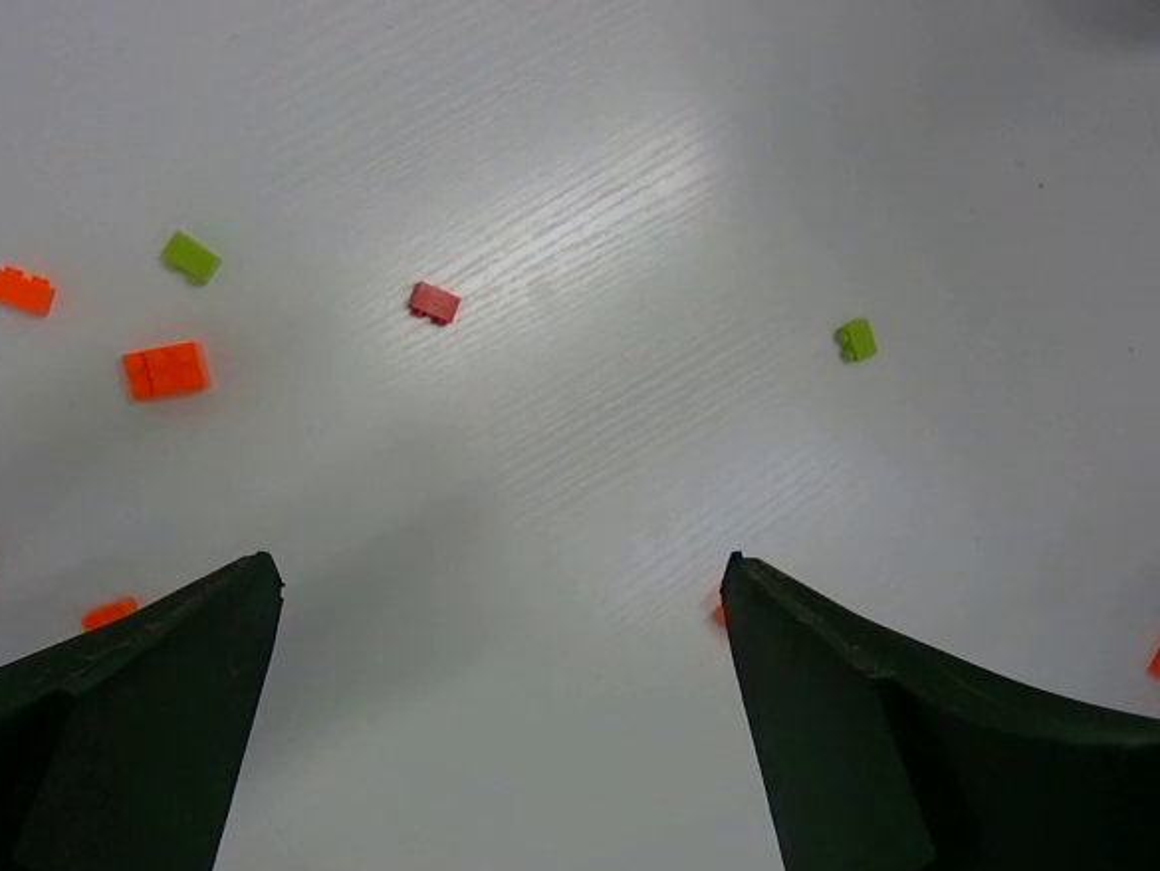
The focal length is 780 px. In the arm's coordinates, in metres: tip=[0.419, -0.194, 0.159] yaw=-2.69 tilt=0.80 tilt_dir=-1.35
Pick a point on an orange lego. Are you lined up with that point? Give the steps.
Orange lego: at (24, 292)
Spot straight below the gripper: (423, 491)
Error right in the image ≈ -0.126 m
Error up in the image ≈ 0.070 m
Image right, in the arm's axes = (cos(yaw), sin(yaw)) = (cos(-2.69), sin(-2.69)) = (-0.900, -0.436)
Image up, in the arm's axes = (-sin(yaw), cos(yaw)) = (0.436, -0.900)
Move = error right × image right + error up × image up = -0.126 × (-0.900, -0.436) + 0.070 × (0.436, -0.900) = (0.144, -0.008) m
Target = tip + move = (0.419, -0.194) + (0.144, -0.008) = (0.563, -0.202) m
Length of the move = √(0.144² + (-0.008)²) = 0.144 m
Lined up (within 0.02 m)? 0.144 ≥ 0.02, so no
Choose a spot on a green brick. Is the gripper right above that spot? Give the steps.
Green brick: at (183, 252)
Spot straight below the gripper: (423, 491)
Error right in the image ≈ -0.078 m
Error up in the image ≈ 0.084 m
Image right, in the arm's axes = (cos(yaw), sin(yaw)) = (cos(-2.69), sin(-2.69)) = (-0.900, -0.436)
Image up, in the arm's axes = (-sin(yaw), cos(yaw)) = (0.436, -0.900)
Move = error right × image right + error up × image up = -0.078 × (-0.900, -0.436) + 0.084 × (0.436, -0.900) = (0.107, -0.042) m
Target = tip + move = (0.419, -0.194) + (0.107, -0.042) = (0.526, -0.236) m
Length of the move = √(0.107² + (-0.042)²) = 0.115 m
Lined up (within 0.02 m)? 0.115 ≥ 0.02, so no
